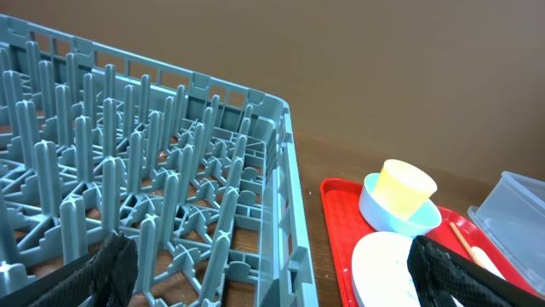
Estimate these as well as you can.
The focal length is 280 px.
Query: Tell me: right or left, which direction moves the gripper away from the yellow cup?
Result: left
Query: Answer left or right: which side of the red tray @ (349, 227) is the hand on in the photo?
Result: left
